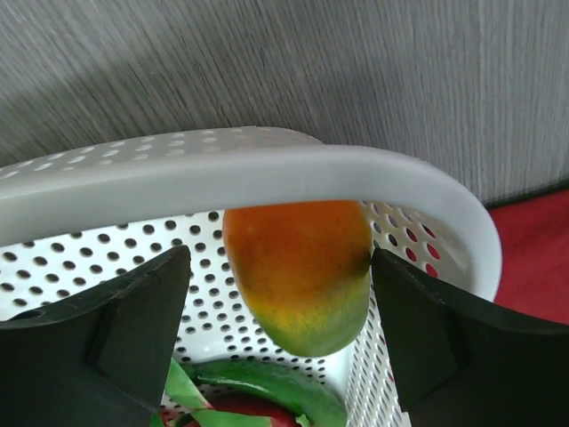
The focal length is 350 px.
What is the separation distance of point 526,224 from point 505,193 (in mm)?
23

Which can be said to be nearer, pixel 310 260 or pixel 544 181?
pixel 310 260

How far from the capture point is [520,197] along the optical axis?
0.23 m

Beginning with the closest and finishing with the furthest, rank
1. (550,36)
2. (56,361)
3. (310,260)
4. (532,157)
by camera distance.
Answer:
1. (56,361)
2. (310,260)
3. (550,36)
4. (532,157)

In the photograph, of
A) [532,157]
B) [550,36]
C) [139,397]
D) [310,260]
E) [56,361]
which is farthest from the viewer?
[532,157]

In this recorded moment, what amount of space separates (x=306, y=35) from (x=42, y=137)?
0.374 feet

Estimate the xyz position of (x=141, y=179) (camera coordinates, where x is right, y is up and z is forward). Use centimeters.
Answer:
(-2.8, 0.6, 6.7)

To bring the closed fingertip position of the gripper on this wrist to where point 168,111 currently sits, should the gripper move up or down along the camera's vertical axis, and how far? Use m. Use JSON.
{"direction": "up", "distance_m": 0.060}

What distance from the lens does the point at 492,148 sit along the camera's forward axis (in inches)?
7.77

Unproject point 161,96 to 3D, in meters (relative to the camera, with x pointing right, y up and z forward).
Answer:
(-0.050, 0.047, 0.140)

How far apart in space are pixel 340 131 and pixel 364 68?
0.03 meters

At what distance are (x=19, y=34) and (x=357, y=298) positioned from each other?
0.16 metres

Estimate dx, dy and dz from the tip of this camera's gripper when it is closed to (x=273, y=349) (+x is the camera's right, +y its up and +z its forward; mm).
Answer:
(-6, -81, 105)

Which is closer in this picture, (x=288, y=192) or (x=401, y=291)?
(x=288, y=192)

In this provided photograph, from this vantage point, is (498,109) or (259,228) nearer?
(259,228)

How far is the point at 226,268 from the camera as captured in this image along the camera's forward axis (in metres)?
0.20

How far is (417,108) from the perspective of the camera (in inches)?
6.75

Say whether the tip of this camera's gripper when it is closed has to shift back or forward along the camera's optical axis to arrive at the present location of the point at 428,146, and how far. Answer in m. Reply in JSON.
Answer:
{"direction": "forward", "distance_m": 0.037}

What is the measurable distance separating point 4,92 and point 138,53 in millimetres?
51

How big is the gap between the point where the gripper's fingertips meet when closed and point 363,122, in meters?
0.08

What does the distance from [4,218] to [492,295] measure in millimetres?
134

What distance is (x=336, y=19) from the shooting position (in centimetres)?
13.9

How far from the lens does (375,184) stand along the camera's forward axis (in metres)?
0.08

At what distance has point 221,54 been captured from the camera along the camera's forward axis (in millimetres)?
137

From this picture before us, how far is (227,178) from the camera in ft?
0.23

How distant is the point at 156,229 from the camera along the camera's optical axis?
6.75 inches

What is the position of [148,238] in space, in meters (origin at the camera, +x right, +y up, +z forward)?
(-0.069, -0.013, 0.174)
